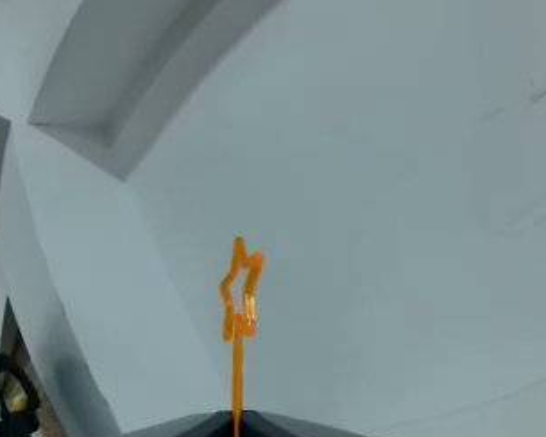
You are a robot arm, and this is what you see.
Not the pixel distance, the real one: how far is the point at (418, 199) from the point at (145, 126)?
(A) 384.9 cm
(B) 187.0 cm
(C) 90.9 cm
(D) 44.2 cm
D
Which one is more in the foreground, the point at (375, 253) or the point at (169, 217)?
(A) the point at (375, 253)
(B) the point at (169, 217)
A
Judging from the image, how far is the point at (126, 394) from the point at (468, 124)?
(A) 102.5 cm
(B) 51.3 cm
B
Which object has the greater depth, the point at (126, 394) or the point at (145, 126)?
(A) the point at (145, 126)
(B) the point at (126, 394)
A
